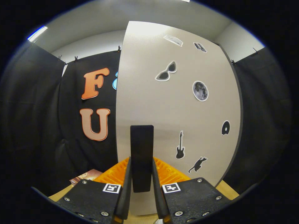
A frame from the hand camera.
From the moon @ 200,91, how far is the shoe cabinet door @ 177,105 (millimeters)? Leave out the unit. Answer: 79
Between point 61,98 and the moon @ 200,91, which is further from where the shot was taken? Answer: point 61,98
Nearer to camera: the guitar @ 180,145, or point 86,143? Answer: guitar @ 180,145
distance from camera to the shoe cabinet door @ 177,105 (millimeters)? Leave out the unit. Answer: 203
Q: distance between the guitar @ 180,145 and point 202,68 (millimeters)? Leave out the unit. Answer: 230
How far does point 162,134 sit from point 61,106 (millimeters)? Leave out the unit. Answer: 987
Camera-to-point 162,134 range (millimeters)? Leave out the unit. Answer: 193
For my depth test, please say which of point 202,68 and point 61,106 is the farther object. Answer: point 61,106
